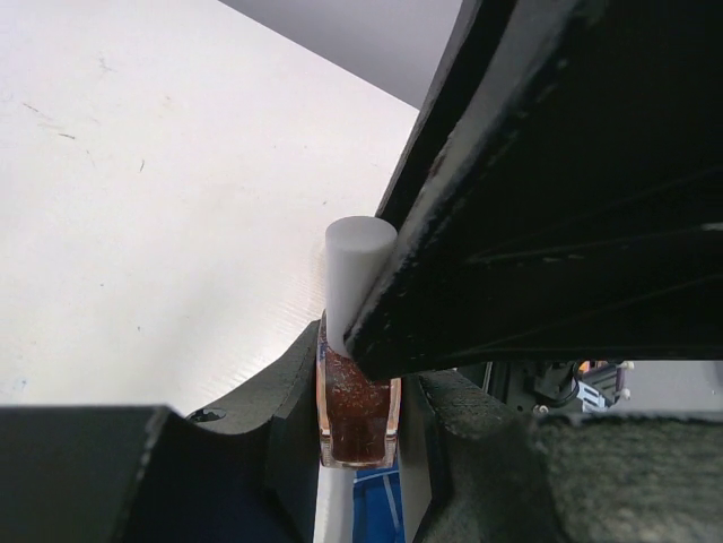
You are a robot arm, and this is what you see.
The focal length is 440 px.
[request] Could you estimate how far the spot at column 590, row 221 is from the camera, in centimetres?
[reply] 6.5
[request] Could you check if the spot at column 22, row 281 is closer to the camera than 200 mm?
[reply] No.
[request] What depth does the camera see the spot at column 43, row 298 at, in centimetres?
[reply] 32.4
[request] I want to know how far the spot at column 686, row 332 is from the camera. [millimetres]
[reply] 73
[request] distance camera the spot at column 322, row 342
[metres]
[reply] 0.112
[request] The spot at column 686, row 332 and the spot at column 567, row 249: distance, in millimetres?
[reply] 26
